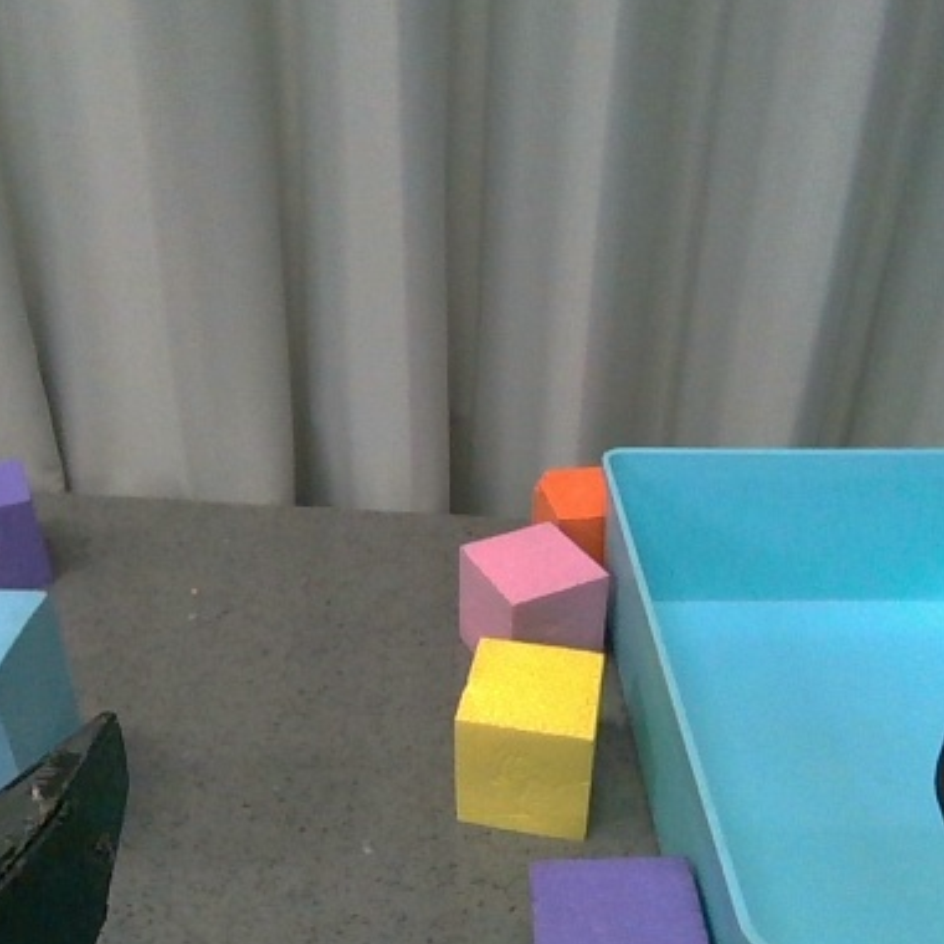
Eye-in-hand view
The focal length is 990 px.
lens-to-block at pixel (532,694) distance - 43.5 centimeters
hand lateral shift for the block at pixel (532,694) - Right: 3.5 centimeters
